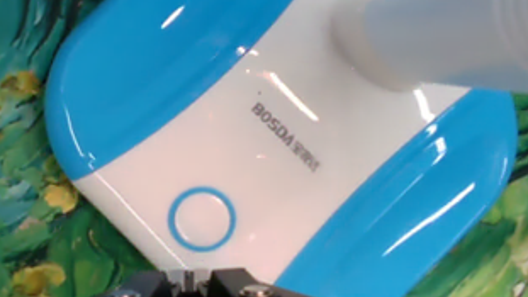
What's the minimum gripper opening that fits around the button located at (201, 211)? 2.6 cm wide.
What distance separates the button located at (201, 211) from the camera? About 30.5 cm.
